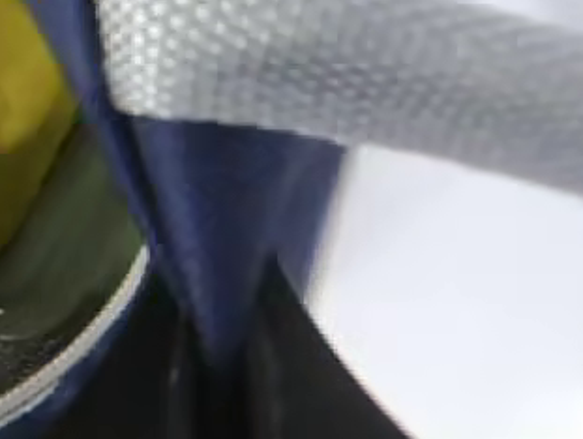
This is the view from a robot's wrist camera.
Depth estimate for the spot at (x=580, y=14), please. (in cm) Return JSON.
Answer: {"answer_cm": 25.3}
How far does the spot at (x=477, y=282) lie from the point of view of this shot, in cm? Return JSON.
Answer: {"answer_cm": 26.5}
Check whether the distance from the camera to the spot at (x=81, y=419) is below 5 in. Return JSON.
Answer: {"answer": true}
